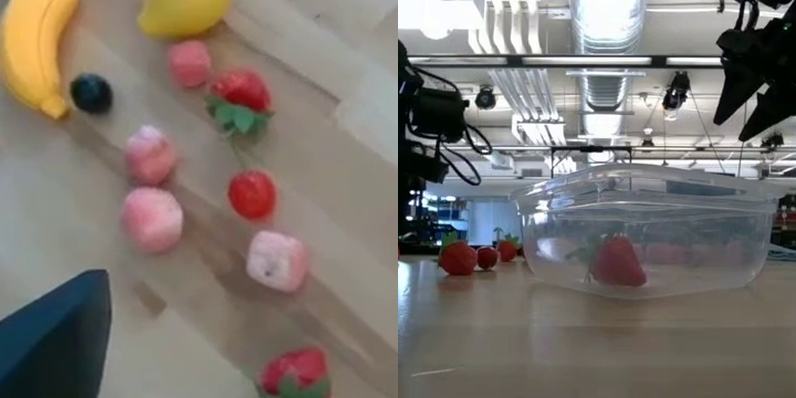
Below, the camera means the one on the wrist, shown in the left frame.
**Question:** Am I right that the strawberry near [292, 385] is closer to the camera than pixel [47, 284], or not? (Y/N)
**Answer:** Y

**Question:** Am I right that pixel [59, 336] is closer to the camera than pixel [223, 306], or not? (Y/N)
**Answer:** Y

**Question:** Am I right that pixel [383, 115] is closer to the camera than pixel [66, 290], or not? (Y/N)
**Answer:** N

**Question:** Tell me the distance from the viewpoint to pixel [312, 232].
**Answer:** Roughly 291 mm from the viewpoint.

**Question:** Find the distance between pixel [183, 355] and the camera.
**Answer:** The depth is 285 mm.

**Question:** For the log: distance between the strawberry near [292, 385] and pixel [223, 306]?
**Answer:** 59 mm

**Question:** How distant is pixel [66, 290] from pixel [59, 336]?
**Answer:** About 16 mm, straight-line.

